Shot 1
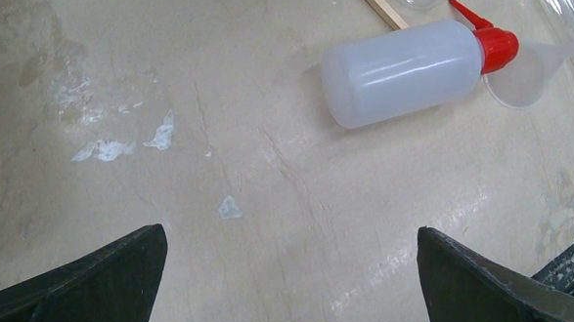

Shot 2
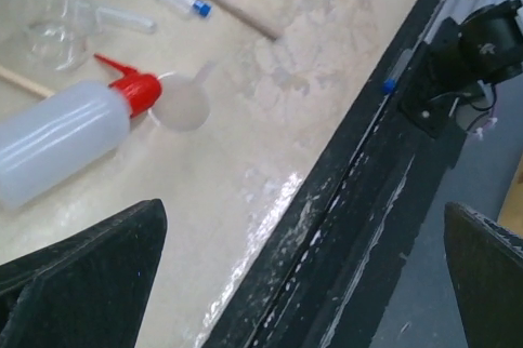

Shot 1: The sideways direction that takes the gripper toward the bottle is right.
